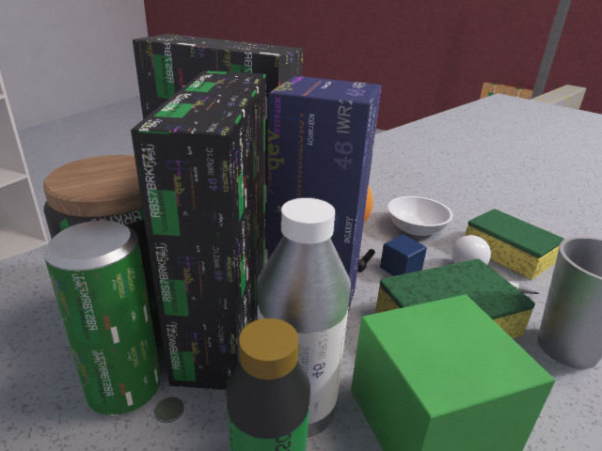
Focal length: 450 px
Input: Please determine how far apart the bowl seen at <419, 214> and the sponge seen at <515, 242> are. In cm, please. Reply in plain English.
Output: About 13.4 centimeters.
Input: Please determine how far apart the ball seen at <470, 250> and the spot at <511, 321> are. In cm, please. Reply in plain English.
Output: 10.1 centimeters or so.
Input: Of the two, the bowl seen at <419, 214> and the spot at <0, 384>, which is closest to the camera? Reply in plain English.
Output: That's the spot at <0, 384>.
Input: Which has more distance from the camera: the bottle seen at <309, 300> or the spot at <431, 229>? Reply in plain English.
Output: Looks like the spot at <431, 229>.
Input: The spot at <0, 384> to the bottle seen at <309, 300>, how far in cm? Reply in plain English.
Output: About 25.9 centimeters apart.
Input: The ball seen at <470, 250> is how far from the camera in cm? Reply in plain English.
Output: Around 46.9 centimeters.
Input: Estimate depth: the spot at <453, 252>. In cm, please. Reply in plain English.
Output: Somewhere near 48.3 centimeters.
Input: Which is closer: the spot at <536, 262>, the spot at <589, 255>? Reply in plain English.
Output: Closer: the spot at <589, 255>
